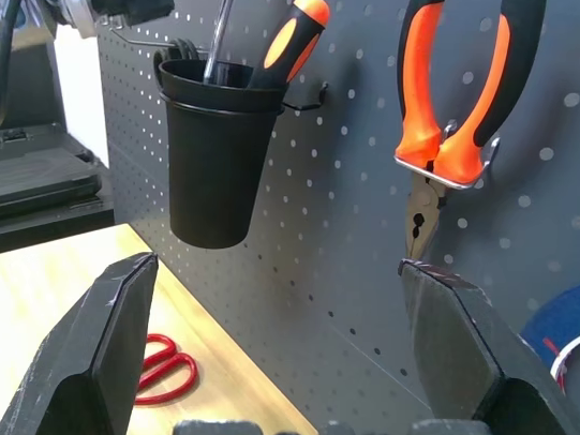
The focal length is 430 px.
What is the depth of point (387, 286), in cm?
29.2
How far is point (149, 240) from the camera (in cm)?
65.0
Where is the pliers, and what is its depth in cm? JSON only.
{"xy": [445, 161], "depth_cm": 19.9}
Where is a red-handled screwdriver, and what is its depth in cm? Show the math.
Position in the image: (290, 48)
Opposite edges: (274, 36), (308, 56)
Apparent size = √((308 - 274)² + (56 - 36)²) = 39 px
True size ≈ 2.2 cm
Depth = focal length × true size / apparent size = 430 × 2.2 / 39 = 24.3 cm
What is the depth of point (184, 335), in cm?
50.5
